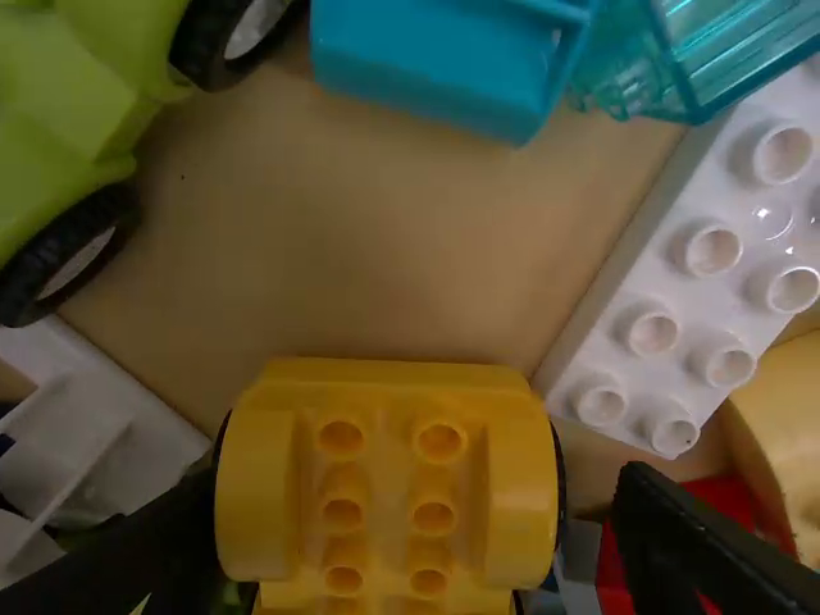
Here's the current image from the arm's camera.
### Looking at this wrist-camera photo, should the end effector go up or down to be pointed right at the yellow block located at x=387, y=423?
up

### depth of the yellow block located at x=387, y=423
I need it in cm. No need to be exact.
8 centimeters

